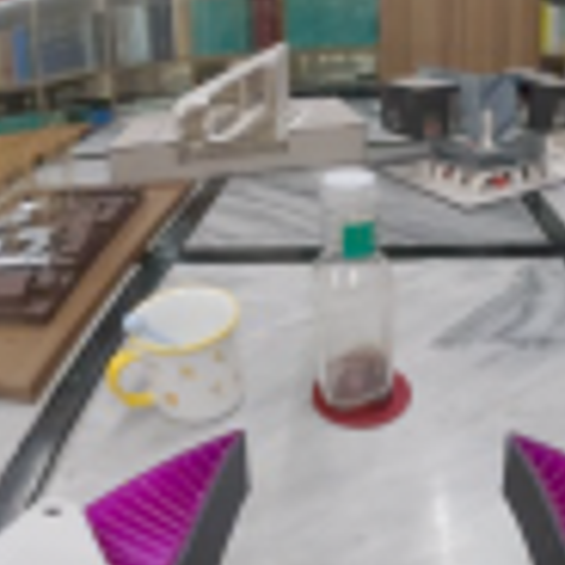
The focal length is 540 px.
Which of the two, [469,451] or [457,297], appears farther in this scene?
[457,297]

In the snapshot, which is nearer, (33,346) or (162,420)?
(162,420)

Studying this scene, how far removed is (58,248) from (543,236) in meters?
0.704

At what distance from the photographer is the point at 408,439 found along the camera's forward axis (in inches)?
16.88

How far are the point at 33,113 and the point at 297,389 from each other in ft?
9.351

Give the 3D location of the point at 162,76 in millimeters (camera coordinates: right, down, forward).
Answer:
(-632, -1007, 2515)

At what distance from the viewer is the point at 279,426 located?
0.459 m

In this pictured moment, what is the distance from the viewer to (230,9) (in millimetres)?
2307

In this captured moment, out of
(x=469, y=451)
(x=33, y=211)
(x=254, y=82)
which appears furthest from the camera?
(x=254, y=82)

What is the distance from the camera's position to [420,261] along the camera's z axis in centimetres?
69.6

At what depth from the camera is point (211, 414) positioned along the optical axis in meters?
0.463

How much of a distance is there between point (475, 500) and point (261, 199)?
69.7 centimetres

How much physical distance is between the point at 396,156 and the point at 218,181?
0.378 metres

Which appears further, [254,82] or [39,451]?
[254,82]

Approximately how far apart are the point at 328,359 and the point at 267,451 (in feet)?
0.308

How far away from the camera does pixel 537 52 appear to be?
2.106 m

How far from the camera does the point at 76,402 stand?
1.644 ft

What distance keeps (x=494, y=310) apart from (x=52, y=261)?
0.567 m

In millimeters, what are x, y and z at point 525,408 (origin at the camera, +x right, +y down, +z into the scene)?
(211, 117, 436)

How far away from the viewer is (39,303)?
614mm

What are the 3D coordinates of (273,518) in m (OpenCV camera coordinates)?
(-0.013, 0.175, 0.373)

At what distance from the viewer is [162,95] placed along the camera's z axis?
100.81 inches

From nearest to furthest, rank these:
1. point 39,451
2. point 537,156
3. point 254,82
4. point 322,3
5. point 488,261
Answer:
point 39,451, point 488,261, point 537,156, point 254,82, point 322,3
